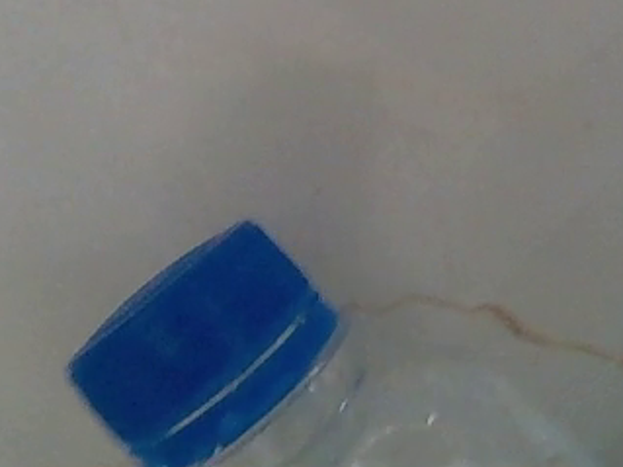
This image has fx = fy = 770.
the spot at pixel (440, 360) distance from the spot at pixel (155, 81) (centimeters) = 6
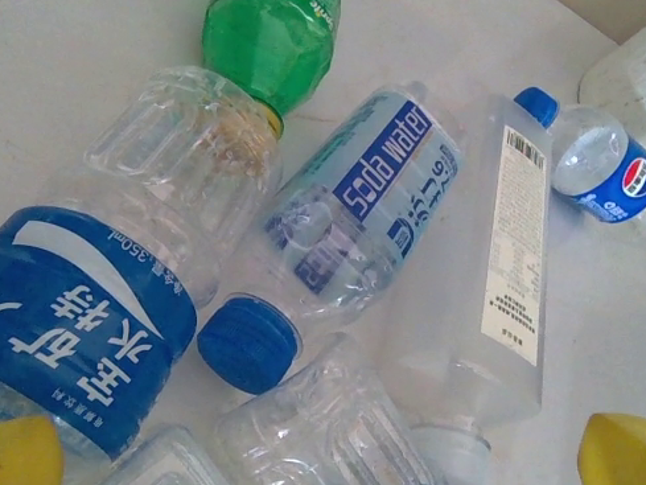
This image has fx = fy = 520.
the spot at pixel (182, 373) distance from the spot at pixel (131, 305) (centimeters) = 7
